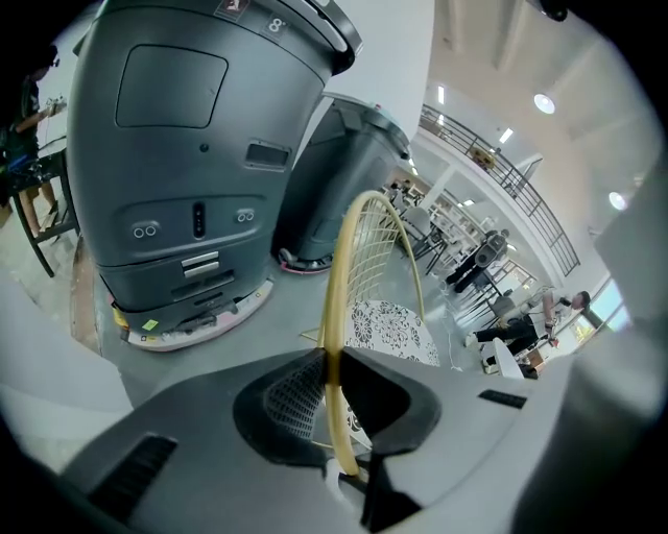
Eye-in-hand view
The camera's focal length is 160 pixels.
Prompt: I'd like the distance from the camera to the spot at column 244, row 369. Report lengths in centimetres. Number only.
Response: 6.5

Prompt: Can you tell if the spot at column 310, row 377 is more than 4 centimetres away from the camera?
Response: yes

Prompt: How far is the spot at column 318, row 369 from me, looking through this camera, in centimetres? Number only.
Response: 9.0

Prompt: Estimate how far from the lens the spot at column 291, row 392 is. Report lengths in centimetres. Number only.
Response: 6.7

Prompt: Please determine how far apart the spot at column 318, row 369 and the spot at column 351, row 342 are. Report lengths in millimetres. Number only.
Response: 286

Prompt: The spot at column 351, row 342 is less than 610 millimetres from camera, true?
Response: yes

